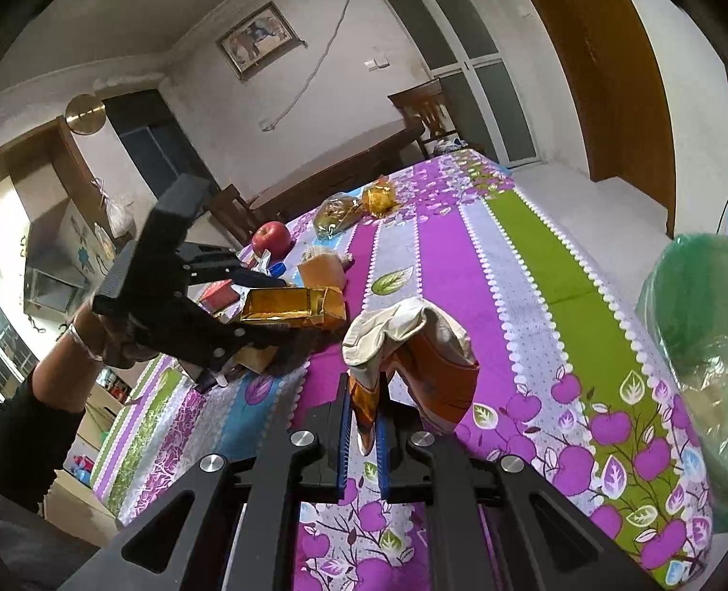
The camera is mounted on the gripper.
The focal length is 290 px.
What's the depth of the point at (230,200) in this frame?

Estimated at 211.3 cm.

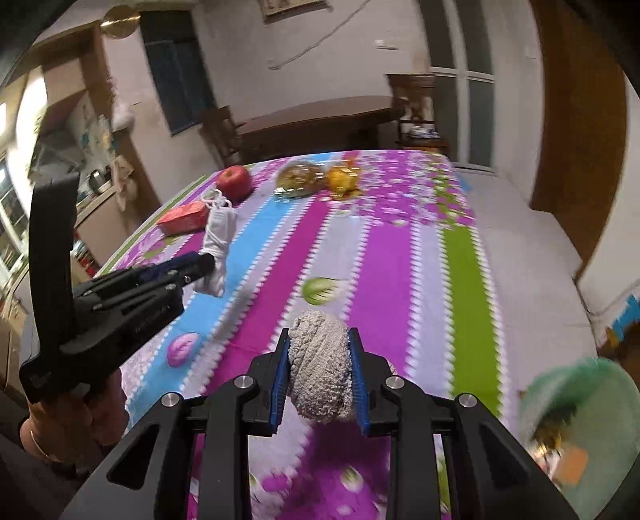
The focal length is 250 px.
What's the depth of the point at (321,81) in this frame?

Estimated at 177.0 cm.

